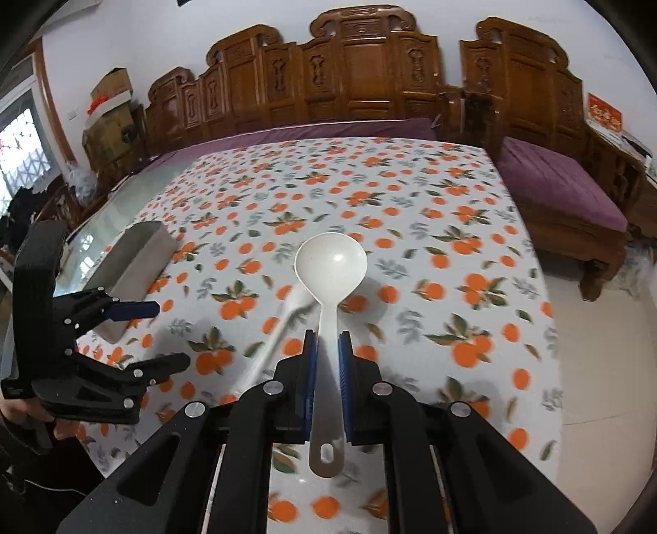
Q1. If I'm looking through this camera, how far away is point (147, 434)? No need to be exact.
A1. 176 mm

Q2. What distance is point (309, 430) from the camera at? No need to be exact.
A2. 69 mm

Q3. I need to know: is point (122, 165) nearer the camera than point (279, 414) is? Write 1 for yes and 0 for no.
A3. 0

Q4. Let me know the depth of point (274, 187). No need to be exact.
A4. 446 mm

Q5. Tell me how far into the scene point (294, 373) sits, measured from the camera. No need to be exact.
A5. 91 mm

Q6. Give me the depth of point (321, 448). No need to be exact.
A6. 89 mm

